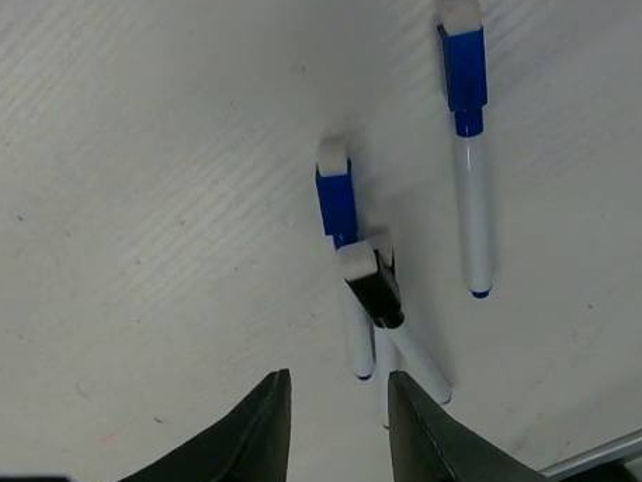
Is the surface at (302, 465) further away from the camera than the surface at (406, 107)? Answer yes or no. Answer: Yes.
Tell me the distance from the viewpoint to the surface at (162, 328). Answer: 238 millimetres.
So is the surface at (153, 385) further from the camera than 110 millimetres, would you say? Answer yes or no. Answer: Yes.
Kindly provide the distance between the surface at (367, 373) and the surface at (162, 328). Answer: 91 millimetres.
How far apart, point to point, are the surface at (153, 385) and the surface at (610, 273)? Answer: 206 millimetres.
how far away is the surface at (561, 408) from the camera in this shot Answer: 260 millimetres.
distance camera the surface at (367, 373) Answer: 241 millimetres.
